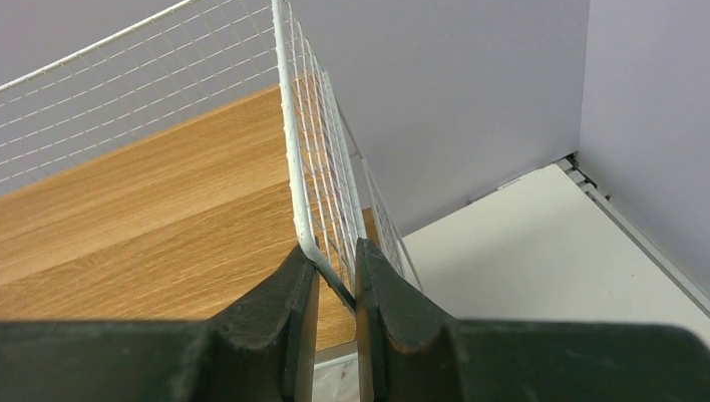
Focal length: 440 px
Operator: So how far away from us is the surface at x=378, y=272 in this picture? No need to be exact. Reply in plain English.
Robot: 11 centimeters, roughly.
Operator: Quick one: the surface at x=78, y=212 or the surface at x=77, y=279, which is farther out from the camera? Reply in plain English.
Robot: The surface at x=78, y=212 is more distant.
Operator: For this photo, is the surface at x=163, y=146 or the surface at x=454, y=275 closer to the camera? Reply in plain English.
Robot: I'd say the surface at x=163, y=146.
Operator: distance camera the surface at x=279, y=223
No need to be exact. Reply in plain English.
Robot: Estimated at 21 centimeters.
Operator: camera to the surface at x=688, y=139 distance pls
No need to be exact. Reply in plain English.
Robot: I'd say 45 centimeters.
